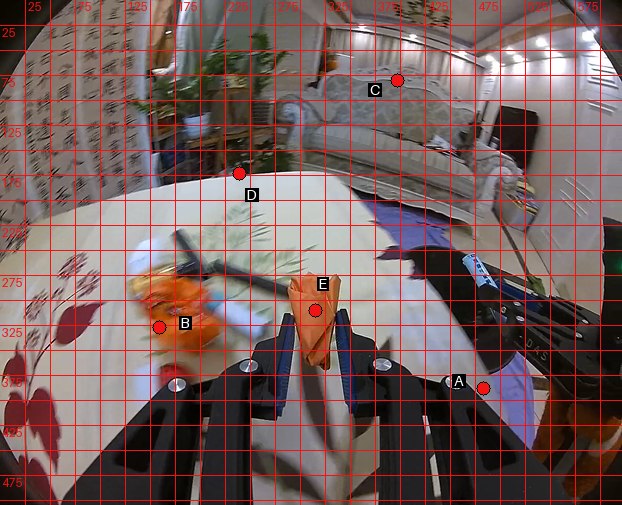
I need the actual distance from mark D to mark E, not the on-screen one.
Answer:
61.6 inches.
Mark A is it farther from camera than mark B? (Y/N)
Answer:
Y.
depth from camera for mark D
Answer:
57.8 inches.
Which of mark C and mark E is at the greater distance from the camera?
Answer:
Mark C.
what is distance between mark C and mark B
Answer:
97.1 inches.
